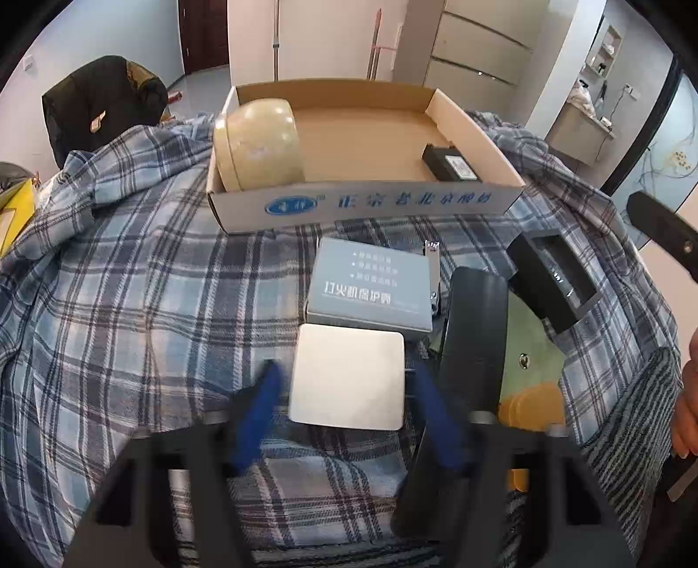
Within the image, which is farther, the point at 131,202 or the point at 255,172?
the point at 131,202

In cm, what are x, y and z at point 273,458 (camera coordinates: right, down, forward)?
(-3.3, 7.5, 9.5)

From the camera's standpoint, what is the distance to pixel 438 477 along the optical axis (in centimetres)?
9.1

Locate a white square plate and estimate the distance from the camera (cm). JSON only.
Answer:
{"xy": [349, 376], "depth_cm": 10.9}

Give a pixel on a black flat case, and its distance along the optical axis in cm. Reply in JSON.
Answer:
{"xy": [478, 332], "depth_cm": 12.5}

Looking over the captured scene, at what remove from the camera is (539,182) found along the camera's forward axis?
0.265 metres

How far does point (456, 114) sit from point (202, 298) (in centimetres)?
30.4

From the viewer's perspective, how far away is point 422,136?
0.853 feet

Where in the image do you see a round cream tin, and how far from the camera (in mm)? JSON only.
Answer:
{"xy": [256, 145], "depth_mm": 126}

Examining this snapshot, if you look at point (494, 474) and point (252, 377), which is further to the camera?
point (252, 377)

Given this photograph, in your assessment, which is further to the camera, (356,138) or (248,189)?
(356,138)

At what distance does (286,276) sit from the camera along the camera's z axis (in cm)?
15.6

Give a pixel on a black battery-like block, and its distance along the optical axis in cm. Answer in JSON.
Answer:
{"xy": [452, 161], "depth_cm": 21.5}

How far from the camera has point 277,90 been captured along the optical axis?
0.230 metres

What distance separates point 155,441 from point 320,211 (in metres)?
0.152

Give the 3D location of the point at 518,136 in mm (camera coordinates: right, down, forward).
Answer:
(243, -215, 288)

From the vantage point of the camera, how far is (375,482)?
9.7cm

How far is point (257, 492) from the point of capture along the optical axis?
9.3 cm

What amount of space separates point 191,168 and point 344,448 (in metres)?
0.251

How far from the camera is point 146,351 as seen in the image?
0.395ft

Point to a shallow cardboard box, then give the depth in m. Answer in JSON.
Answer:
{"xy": [370, 207], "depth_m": 0.175}

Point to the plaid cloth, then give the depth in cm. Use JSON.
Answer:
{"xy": [129, 284], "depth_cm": 14.0}

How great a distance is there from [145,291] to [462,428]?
183 millimetres
